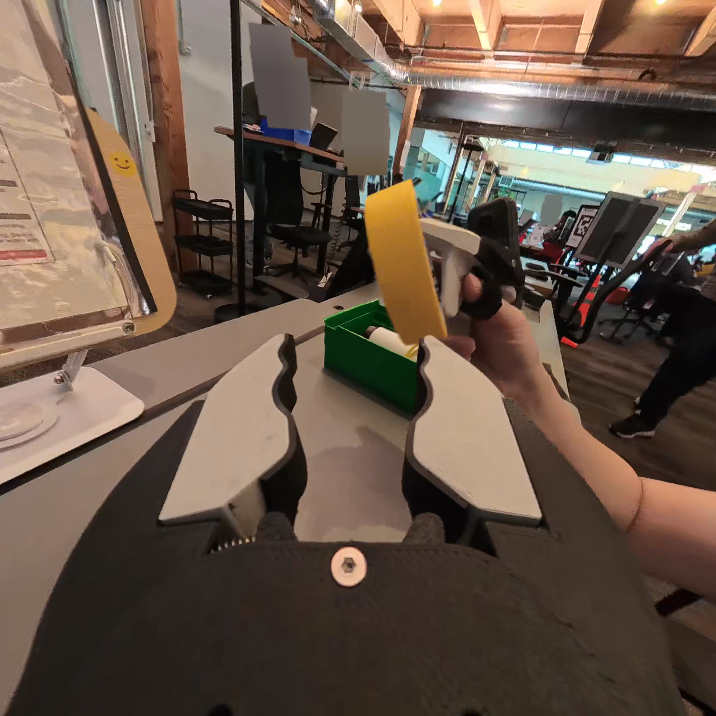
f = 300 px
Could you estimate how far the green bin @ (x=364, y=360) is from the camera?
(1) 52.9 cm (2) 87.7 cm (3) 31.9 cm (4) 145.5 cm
(1)
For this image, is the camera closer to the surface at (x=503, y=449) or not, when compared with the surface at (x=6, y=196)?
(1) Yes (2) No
(1)
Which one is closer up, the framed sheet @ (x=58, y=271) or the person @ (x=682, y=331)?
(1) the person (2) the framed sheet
(2)
